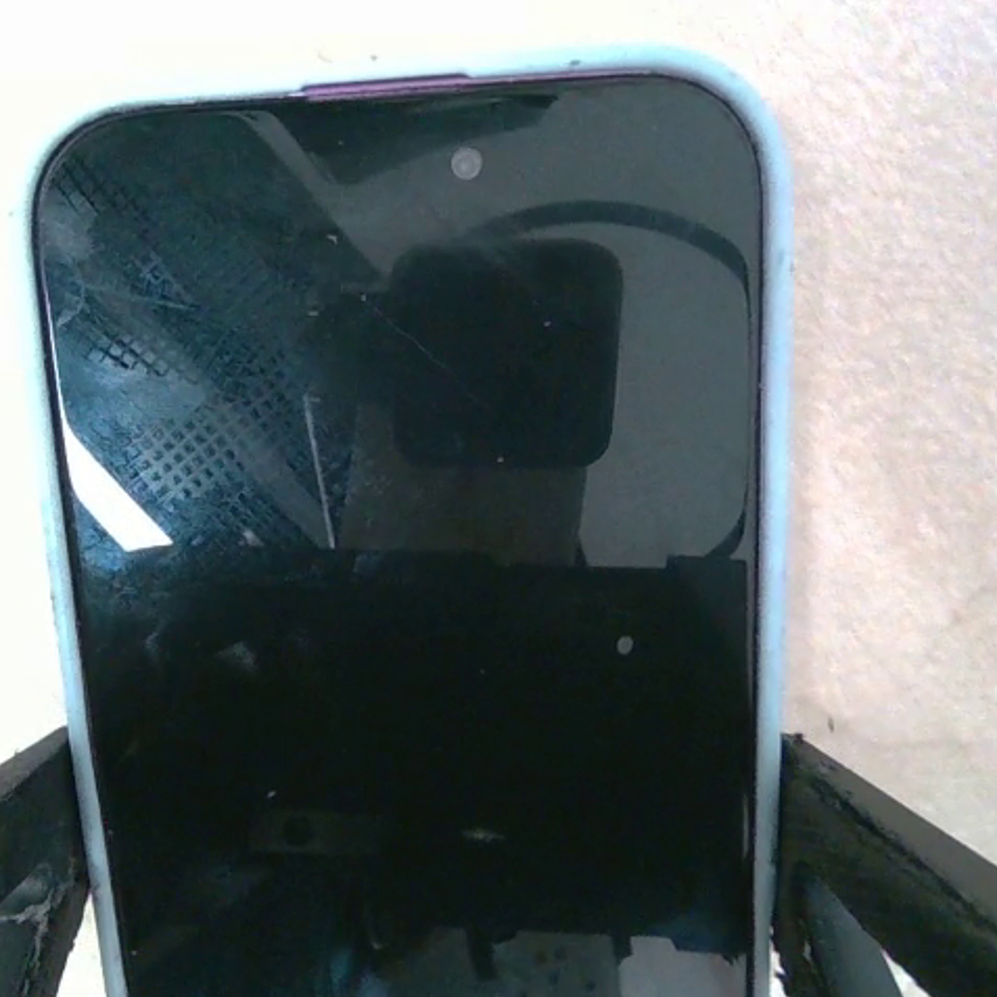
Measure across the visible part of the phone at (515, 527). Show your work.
Physical size ~ 7.3 cm
Endpoints: (52, 529), (781, 526)
Size in the image = sqrt((781 - 52)**2 + (529 - 526)**2) = 729 px
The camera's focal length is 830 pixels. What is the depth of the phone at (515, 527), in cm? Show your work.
Distance = focal length * physical size / size in the image = 830 * 7.3 / 729 = 8.3 cm
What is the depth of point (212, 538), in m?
0.08
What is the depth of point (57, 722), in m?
0.10
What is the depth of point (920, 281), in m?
0.09
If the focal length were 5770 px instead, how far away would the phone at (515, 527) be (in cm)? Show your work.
Distance = focal length * physical size / size in the image = 5770 * 7.3 / 729 = 57.8 cm
